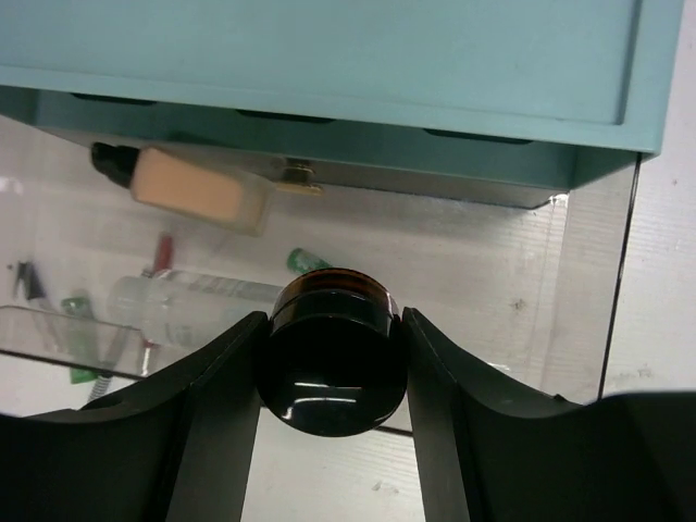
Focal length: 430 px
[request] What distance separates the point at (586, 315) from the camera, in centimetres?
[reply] 30.6 centimetres.
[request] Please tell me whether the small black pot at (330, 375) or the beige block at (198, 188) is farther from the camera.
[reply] The beige block is farther.
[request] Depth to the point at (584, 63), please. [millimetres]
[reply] About 156 millimetres from the camera.
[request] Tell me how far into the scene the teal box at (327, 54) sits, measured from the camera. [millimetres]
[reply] Maybe 167 millimetres.
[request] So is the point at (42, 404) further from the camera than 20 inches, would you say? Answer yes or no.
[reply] No.
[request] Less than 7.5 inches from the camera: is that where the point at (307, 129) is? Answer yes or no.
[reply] No.
